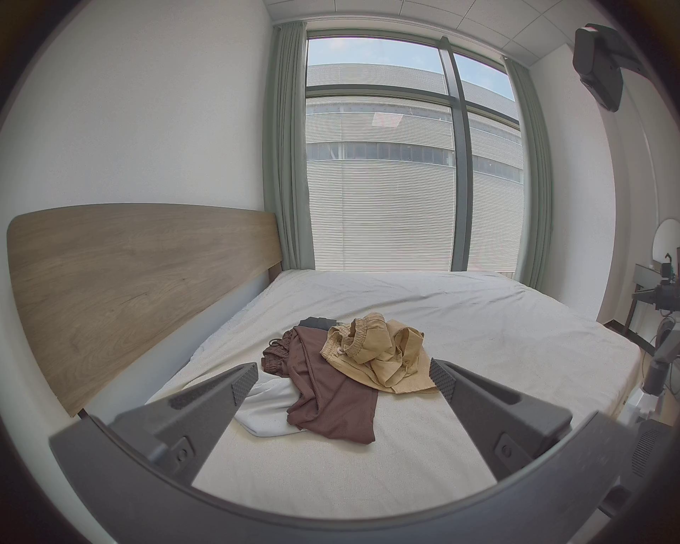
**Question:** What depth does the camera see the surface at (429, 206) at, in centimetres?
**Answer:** ~148.4 centimetres

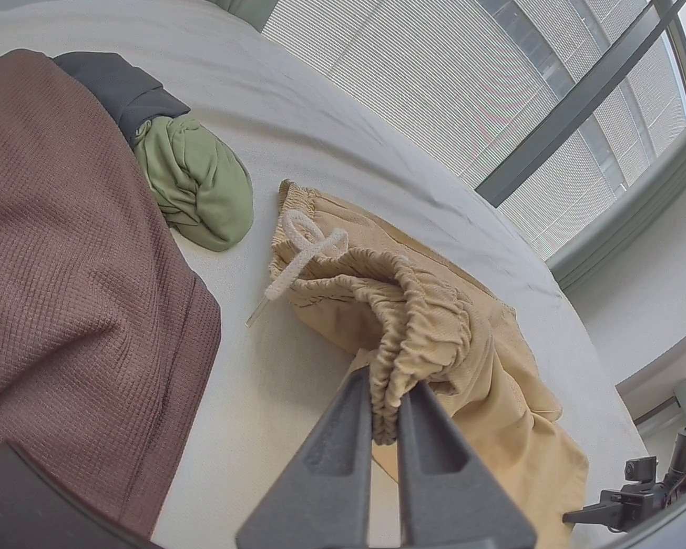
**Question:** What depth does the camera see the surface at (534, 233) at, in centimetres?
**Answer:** ~142.4 centimetres

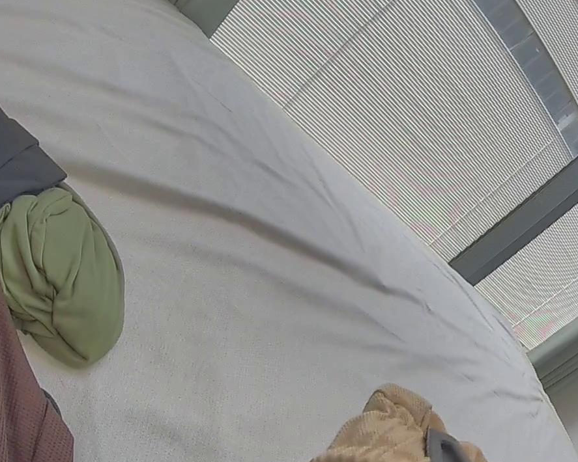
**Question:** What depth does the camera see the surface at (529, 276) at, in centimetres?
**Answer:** ~127.3 centimetres

